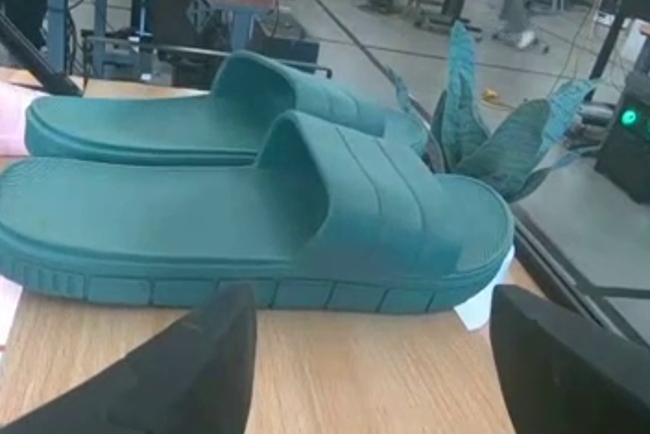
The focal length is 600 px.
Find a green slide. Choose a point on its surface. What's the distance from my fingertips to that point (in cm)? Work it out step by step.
Where the fingertips would meet: pixel (372, 323), depth ≈ 10.9 cm
Green slide: pixel (191, 130), depth ≈ 34.6 cm
Forward = object depth - fingertip depth = 34.6 - 10.9 = 23.7 cm
Right of the fingertips ≈ -8.1 cm
Down from the fingertips ≈ -7.1 cm
Straight-line distance = sqrt(forward^2 + right^2 + down^2) = sqrt(23.7^2 + (-8.1)^2 + (-7.1)^2) = 26.0 cm
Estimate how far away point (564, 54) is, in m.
4.439
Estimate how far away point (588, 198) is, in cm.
318.0
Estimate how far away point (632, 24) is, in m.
3.564
